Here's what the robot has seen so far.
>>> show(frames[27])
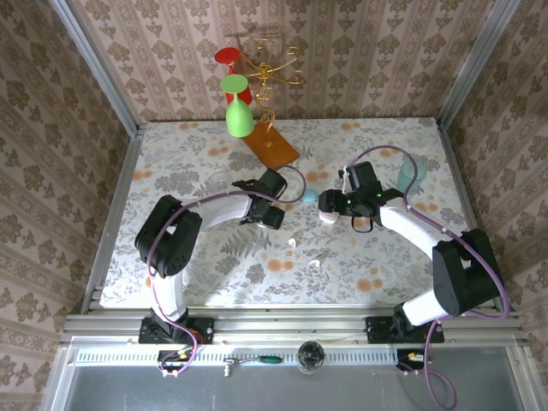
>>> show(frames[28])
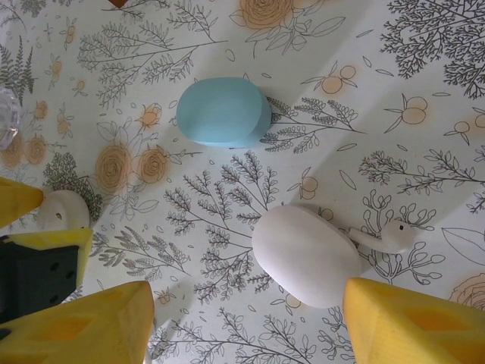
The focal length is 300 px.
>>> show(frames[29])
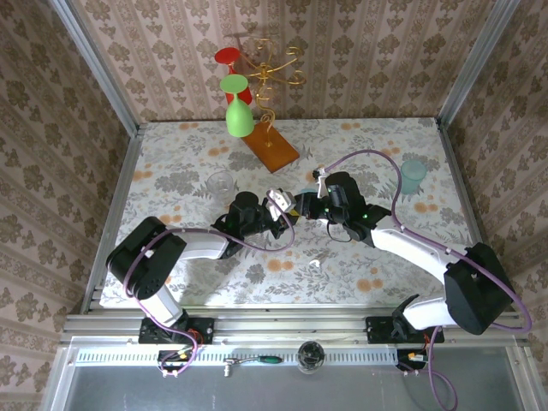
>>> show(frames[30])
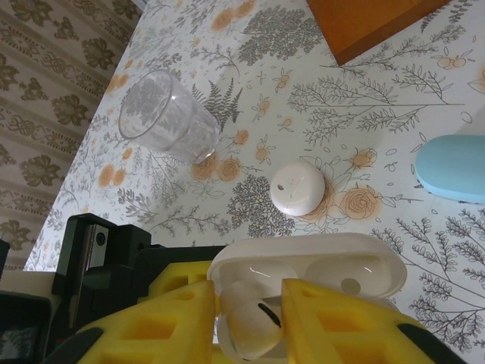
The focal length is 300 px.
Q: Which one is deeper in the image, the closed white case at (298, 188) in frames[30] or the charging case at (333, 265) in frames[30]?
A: closed white case
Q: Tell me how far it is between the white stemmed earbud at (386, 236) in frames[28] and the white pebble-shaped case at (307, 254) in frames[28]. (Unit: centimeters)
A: 4.2
